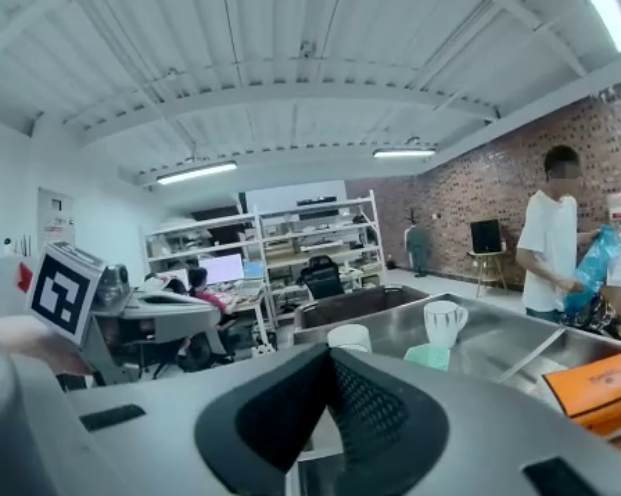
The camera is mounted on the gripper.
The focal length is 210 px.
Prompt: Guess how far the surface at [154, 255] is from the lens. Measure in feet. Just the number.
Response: 9.9

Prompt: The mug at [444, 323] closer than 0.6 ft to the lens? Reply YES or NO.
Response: NO.

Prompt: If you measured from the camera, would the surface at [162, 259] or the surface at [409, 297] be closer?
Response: surface at [409, 297]

